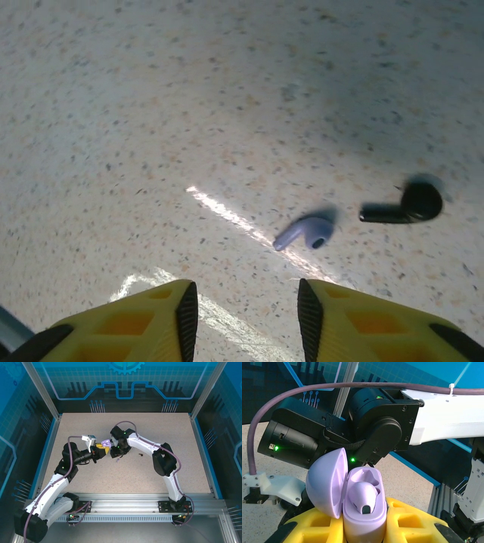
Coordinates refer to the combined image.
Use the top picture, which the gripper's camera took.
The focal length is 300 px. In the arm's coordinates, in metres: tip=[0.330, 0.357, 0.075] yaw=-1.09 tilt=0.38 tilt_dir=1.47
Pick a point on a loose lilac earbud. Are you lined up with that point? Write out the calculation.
Loose lilac earbud: pixel (306, 232)
Going straight down, the gripper lands at: (285, 221)
Error right in the picture ≈ 0.012 m
Error up in the picture ≈ 0.001 m
Picture right, in the arm's axes = (cos(yaw), sin(yaw)) = (cos(-1.09), sin(-1.09)) = (0.462, -0.887)
Picture up, in the arm's axes = (-sin(yaw), cos(yaw)) = (0.887, 0.462)
Move = error right * picture right + error up * picture up = 0.012 * (0.462, -0.887) + 0.001 * (0.887, 0.462) = (0.006, -0.010) m
New position = tip + move = (0.330, 0.357) + (0.006, -0.010) = (0.336, 0.347) m
Length of the move = sqrt(0.006^2 + (-0.010)^2) = 0.012 m
Lined up (within 0.02 m)? 0.012 < 0.02, so yes
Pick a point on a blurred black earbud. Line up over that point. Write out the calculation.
Blurred black earbud: pixel (405, 206)
Going straight down, the gripper lands at: (285, 221)
Error right in the picture ≈ 0.051 m
Error up in the picture ≈ 0.016 m
Picture right, in the arm's axes = (cos(yaw), sin(yaw)) = (cos(-1.09), sin(-1.09)) = (0.462, -0.887)
Picture up, in the arm's axes = (-sin(yaw), cos(yaw)) = (0.887, 0.462)
Move = error right * picture right + error up * picture up = 0.051 * (0.462, -0.887) + 0.016 * (0.887, 0.462) = (0.038, -0.038) m
New position = tip + move = (0.330, 0.357) + (0.038, -0.038) = (0.368, 0.319) m
Length of the move = sqrt(0.038^2 + (-0.038)^2) = 0.054 m
Lined up before moving (within 0.02 m)? 0.054 >= 0.02, so no
